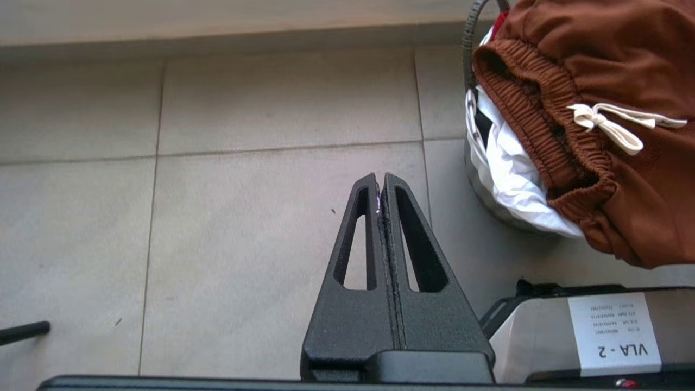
The estimated depth of the spot at (457,158) from the camera is 78.9 cm.
The camera sees the spot at (263,27) at a depth of 74.8 cm.
The image puts the spot at (213,358) at a depth of 71.0 cm.
